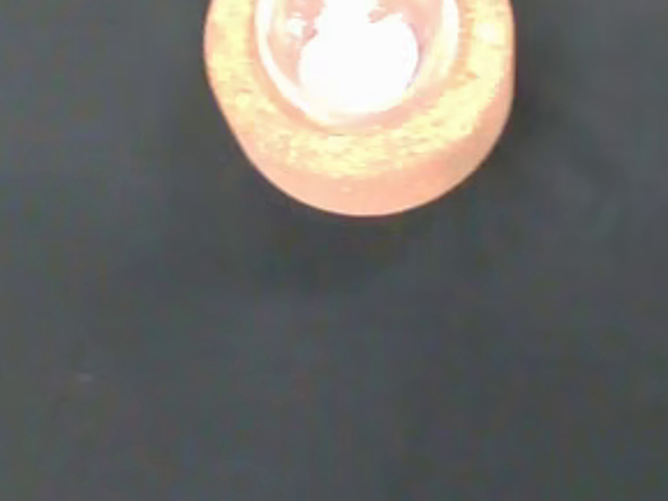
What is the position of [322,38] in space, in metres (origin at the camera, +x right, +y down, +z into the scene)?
(-0.003, -0.052, 0.346)

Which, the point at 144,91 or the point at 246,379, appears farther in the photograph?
the point at 144,91

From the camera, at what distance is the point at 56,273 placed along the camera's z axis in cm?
37.9

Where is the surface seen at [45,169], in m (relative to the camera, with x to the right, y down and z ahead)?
(-0.078, -0.022, 0.387)

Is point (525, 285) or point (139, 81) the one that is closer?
point (525, 285)

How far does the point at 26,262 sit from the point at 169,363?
4.9 cm

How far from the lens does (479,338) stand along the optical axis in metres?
0.36

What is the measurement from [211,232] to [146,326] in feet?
0.10

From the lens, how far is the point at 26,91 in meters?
0.39

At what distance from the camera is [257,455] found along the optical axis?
0.36m

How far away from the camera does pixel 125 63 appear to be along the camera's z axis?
1.291 feet

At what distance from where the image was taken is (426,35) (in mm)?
352

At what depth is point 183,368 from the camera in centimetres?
36.8

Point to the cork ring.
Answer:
[366,162]

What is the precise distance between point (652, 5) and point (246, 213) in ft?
0.41

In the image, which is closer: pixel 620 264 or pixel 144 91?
pixel 620 264

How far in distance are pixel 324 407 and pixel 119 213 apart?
0.08 m

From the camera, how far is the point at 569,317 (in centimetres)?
36.0
